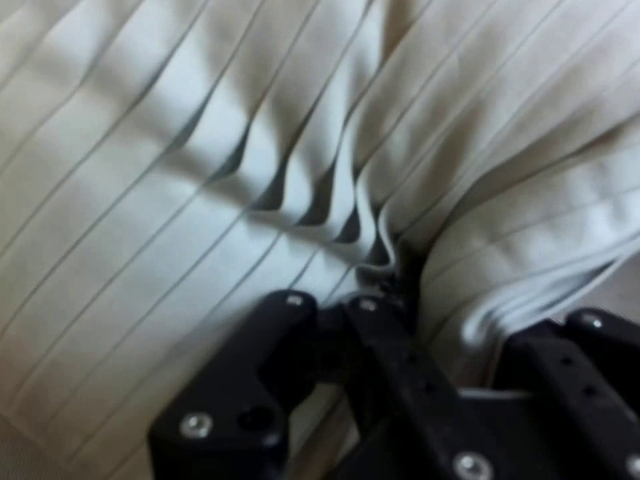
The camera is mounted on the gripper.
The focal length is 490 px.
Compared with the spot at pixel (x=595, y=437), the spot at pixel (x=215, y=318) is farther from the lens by 57 mm.
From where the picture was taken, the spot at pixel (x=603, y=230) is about 109 mm away.
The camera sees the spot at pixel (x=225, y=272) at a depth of 129 mm.
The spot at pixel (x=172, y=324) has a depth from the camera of 130 mm.
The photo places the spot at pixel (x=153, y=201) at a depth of 127 mm.
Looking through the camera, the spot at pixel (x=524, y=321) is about 118 mm away.
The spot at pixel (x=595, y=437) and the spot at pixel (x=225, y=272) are 90 mm apart.
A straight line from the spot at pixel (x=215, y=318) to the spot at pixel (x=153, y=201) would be 34 mm long.
